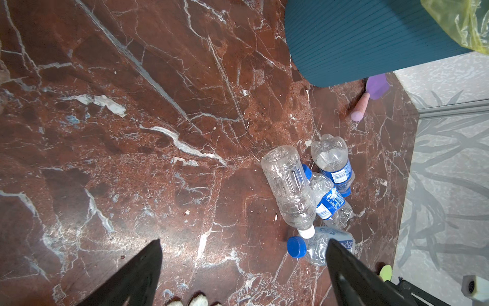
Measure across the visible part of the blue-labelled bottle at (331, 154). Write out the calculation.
True size ≈ 10.9 cm
Edges: (320, 138), (351, 184)
Apparent size = √((351 − 320)² + (184 − 138)²) = 55 px
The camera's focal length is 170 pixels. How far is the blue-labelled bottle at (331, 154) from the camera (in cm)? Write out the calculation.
Distance = focal length × true size / apparent size = 170 × 10.9 / 55 = 33.7 cm
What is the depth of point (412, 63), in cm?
24.3
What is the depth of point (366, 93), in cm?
45.3
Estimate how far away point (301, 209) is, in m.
0.274
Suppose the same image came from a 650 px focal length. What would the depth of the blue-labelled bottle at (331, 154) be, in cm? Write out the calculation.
Distance = focal length × true size / apparent size = 650 × 10.9 / 55 = 128.8 cm
